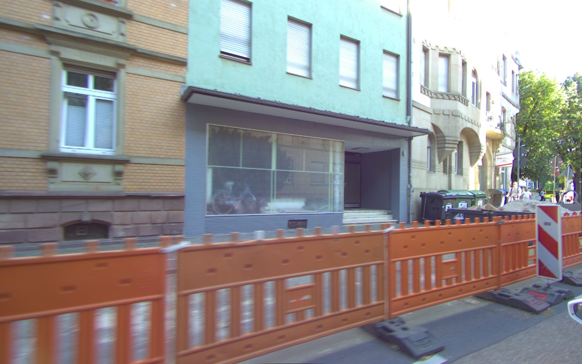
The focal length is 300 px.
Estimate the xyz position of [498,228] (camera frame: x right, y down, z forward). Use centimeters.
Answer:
(301, 62, 437)

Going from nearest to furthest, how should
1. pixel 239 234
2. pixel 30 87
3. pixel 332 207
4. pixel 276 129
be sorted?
pixel 30 87 → pixel 239 234 → pixel 276 129 → pixel 332 207

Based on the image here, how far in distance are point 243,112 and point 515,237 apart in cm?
725

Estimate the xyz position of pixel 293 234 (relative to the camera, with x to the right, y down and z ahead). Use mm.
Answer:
(21, 1482, 9168)

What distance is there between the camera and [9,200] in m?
6.34

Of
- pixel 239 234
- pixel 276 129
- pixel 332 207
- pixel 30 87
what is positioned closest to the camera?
pixel 30 87

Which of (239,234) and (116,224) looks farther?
(239,234)

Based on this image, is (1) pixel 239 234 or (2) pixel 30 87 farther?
(1) pixel 239 234

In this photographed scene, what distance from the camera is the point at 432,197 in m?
12.4

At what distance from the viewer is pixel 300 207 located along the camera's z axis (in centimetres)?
1034

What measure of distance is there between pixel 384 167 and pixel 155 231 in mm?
9577

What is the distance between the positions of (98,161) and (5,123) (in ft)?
5.90

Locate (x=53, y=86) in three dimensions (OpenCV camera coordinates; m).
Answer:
(-5.45, -2.14, 6.79)

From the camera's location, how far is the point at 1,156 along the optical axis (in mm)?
6314

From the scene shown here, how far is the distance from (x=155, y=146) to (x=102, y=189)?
1.58 m

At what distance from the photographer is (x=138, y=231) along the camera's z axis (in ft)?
24.9

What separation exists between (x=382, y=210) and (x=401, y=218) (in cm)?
81

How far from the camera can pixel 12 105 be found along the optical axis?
6375mm

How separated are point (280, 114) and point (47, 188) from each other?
629 cm

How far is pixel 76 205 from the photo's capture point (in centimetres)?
689

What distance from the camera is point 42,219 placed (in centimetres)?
660

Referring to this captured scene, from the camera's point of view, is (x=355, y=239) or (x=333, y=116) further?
(x=333, y=116)

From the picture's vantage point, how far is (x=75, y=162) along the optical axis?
22.7 ft
